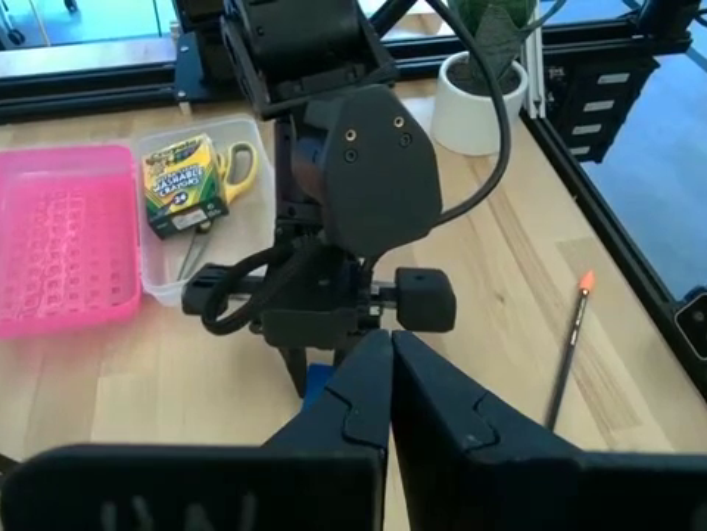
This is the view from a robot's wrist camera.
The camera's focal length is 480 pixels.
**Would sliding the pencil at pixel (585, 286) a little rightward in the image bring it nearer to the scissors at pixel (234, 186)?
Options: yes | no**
no

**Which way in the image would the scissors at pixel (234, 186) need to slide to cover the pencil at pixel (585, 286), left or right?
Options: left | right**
right

